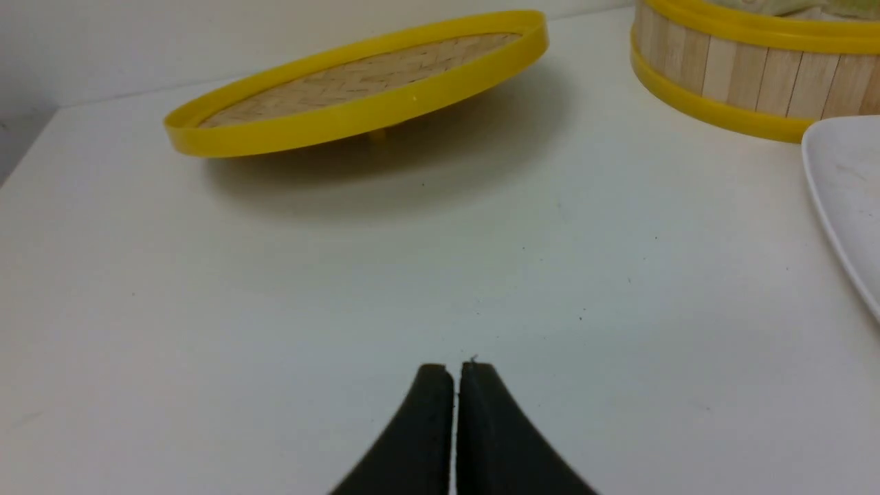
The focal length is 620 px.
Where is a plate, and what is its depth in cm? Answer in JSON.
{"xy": [279, 95], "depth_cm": 47.7}
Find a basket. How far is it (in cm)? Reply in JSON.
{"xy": [762, 74], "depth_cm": 36.1}
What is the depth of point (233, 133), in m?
0.318
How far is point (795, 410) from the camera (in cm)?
24.7
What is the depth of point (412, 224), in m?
0.366
